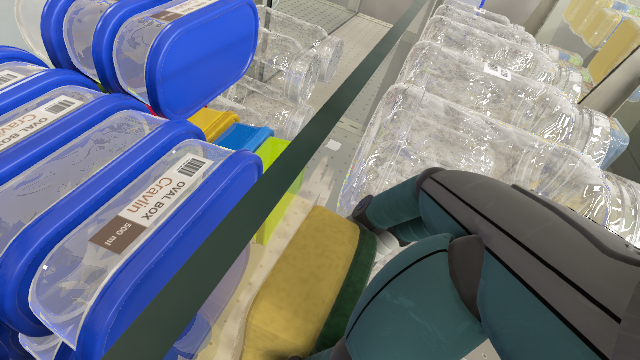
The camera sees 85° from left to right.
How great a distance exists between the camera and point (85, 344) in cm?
17.0

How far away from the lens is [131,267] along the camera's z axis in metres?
0.179

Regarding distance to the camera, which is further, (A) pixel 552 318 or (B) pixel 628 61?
(B) pixel 628 61

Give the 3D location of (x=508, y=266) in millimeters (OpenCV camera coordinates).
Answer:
(34, 16, 63)

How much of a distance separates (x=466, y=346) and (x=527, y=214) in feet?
0.099

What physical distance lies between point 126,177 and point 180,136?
0.053 m

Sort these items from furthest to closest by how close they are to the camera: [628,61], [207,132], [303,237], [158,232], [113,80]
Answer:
[628,61] → [207,132] → [113,80] → [158,232] → [303,237]

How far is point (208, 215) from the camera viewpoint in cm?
22.9

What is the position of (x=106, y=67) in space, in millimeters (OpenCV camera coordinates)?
(-188, -99, 306)

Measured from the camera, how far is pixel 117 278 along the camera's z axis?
175 mm

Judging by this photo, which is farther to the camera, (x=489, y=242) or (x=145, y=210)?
(x=145, y=210)

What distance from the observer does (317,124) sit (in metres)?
0.114

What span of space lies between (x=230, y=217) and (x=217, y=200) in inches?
6.39

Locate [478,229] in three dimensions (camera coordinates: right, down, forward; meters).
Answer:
(0.035, 0.011, 0.076)

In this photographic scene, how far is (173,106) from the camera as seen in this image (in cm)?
32.8

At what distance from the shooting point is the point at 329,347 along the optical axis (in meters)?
0.103

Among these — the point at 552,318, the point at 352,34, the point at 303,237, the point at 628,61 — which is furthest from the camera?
the point at 352,34

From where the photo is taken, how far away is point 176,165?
23.9cm

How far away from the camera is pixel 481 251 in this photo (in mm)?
72

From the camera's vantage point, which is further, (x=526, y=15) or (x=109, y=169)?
(x=526, y=15)

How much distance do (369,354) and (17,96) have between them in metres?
0.298

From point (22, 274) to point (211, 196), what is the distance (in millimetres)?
101
